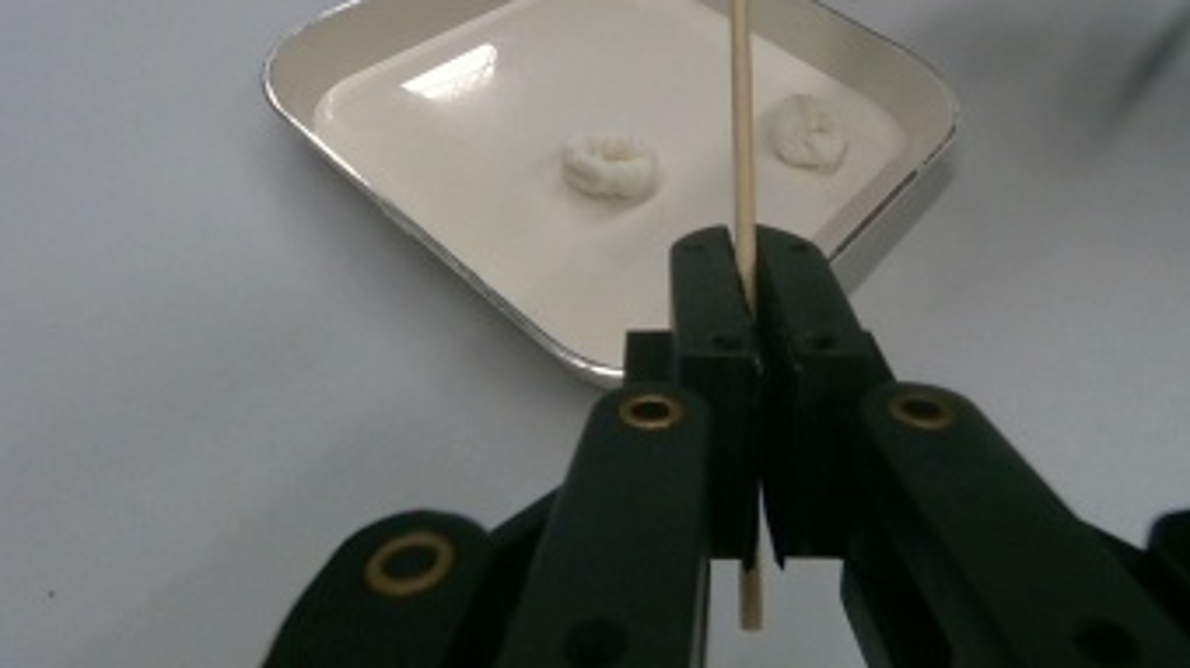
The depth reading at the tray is 242 millimeters.
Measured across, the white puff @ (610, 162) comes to 23 millimeters.
